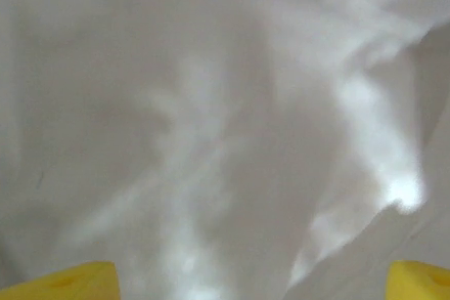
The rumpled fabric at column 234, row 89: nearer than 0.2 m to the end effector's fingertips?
yep
